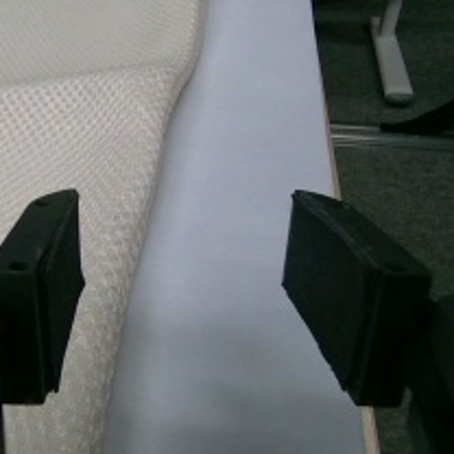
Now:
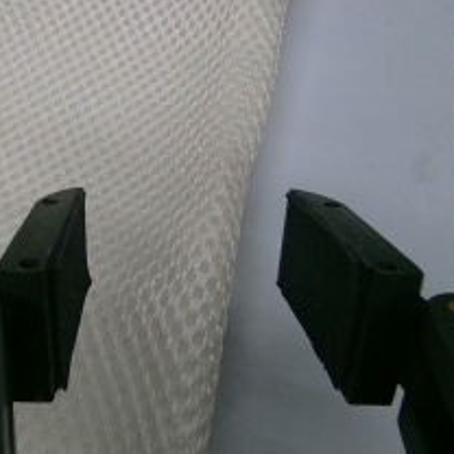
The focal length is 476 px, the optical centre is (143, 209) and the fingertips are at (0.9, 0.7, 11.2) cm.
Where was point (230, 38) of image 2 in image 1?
[121, 130]
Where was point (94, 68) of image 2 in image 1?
[16, 170]
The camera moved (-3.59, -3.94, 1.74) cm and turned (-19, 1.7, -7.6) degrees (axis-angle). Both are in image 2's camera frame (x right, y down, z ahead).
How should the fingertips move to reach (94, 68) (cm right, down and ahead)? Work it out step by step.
Match in image 1: (16, 170)
Lens distortion: small
Corrected for the turn = (16, 170) rotated by (19, -1.7, 7.6) degrees = (6, -21)
Disparity in y = -21 - 68 = -89 px
Pixels from centre = -21 - 209 = -230 px
Depth = (focal length · move down - pixels from centre · move ahead) / disparity = (476 · (-3.94) - (-230) · 1.74) / (-89) = (-1875.44 - (-400.2)) / (-89) = -1475.24 / (-89) = 16.6 cm
Right of the camera = (x - centre x) · depth / focal length = (94 - 143) · 16.6 / 476 = -1.7 cm
Down from the camera = (y - centre y) · depth / focal length = (68 - 209) · 16.6 / 476 = -4.9 cm
Offset = (right, down, depth) - fingertips = (-1.7, -4.9, 16.6) - (0.9, 0.7, 11.2) = (-2.6, -5.6, 5.4) cm
Is that point where the fingertips would close? no
